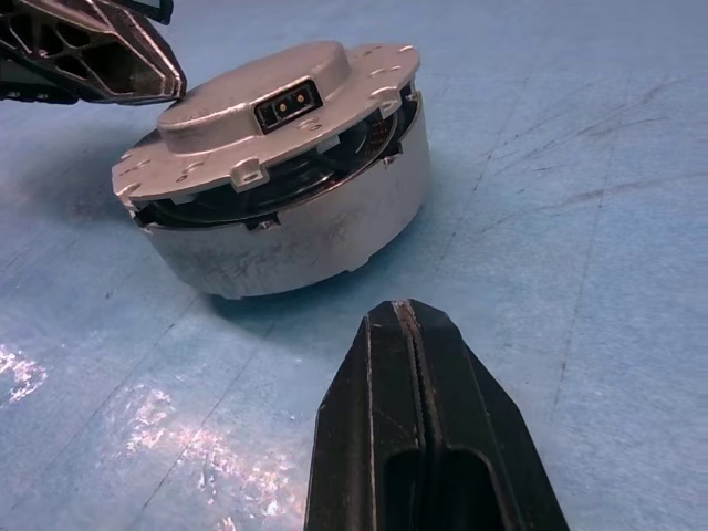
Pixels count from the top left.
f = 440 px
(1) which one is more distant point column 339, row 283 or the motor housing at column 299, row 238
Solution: point column 339, row 283
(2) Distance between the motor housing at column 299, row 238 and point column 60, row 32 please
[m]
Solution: 0.104
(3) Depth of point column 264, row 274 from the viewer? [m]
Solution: 0.113
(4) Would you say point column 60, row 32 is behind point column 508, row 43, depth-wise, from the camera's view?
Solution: no
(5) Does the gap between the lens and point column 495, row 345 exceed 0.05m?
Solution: yes
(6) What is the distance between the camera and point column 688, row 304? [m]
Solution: 0.101
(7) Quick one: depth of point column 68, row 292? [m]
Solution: 0.159
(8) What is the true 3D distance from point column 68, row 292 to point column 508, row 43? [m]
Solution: 0.229
